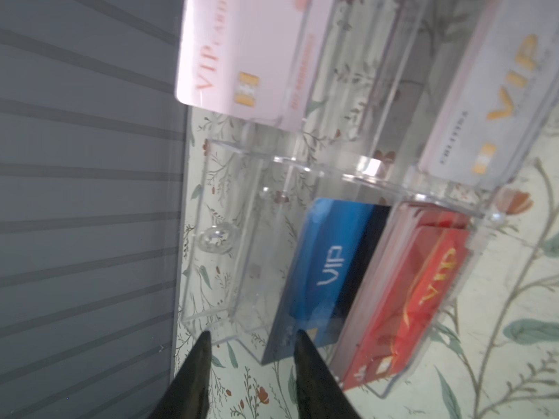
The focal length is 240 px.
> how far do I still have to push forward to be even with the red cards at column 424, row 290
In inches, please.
I'd say 0.7 inches.
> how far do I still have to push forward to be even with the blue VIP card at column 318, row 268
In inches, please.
I'd say 1.0 inches.
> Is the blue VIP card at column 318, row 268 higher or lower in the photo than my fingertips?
In the photo, the blue VIP card at column 318, row 268 appears higher than the fingertips.
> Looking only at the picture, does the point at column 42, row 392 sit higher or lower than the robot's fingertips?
The point at column 42, row 392 is lower in the picture.
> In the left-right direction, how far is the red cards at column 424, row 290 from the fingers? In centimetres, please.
It's 7.9 centimetres right.
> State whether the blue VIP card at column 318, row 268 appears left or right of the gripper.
Should be right.
